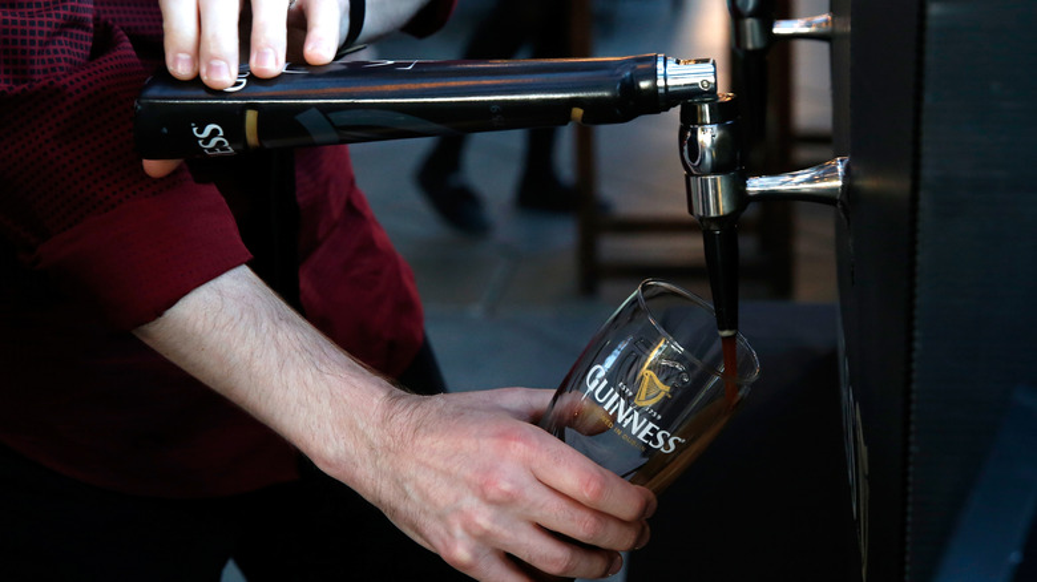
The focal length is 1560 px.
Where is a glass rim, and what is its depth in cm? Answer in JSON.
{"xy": [709, 310], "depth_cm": 94.2}
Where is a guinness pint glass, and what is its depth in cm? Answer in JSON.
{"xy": [652, 386], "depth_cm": 89.1}
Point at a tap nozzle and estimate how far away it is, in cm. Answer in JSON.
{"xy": [715, 194], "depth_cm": 89.4}
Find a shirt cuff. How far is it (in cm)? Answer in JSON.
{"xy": [145, 253], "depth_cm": 95.9}
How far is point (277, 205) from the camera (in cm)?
118.3
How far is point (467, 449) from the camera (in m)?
0.92
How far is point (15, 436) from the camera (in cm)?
116.4
